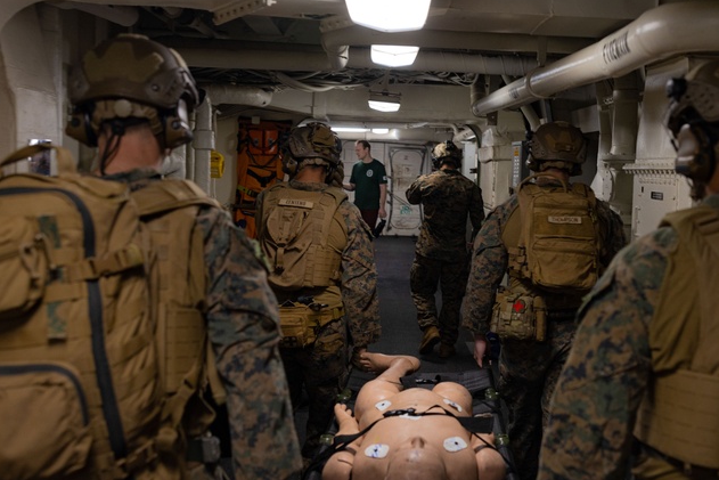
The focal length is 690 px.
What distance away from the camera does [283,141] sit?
4208mm

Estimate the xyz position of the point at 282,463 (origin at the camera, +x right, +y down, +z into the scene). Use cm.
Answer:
(-20, 58, 184)

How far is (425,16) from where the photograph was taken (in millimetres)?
3609

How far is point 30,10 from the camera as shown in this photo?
366 centimetres

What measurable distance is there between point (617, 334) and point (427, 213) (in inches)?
202

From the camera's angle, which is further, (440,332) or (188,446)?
(440,332)

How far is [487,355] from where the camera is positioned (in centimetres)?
475

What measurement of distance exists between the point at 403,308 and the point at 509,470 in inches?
220

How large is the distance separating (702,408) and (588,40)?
4417 mm

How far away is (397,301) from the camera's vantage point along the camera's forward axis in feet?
29.8

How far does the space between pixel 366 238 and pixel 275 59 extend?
3250mm

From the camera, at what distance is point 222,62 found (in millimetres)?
6610

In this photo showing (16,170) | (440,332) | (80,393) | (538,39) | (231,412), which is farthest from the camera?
(440,332)

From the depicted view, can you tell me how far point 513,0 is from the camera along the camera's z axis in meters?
3.88

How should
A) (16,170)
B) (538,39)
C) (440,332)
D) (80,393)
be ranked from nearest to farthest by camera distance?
(80,393)
(16,170)
(538,39)
(440,332)

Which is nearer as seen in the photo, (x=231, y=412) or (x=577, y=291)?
(x=231, y=412)

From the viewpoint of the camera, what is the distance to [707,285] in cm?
144

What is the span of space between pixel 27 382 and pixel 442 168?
5563 mm

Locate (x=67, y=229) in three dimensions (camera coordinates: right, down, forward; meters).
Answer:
(-0.63, -0.02, 1.58)

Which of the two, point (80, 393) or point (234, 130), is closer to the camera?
point (80, 393)

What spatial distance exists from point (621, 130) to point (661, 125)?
1.07m

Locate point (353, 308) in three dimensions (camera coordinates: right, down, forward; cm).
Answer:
(-2, 39, 399)

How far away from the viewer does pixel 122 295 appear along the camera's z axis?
5.42 feet
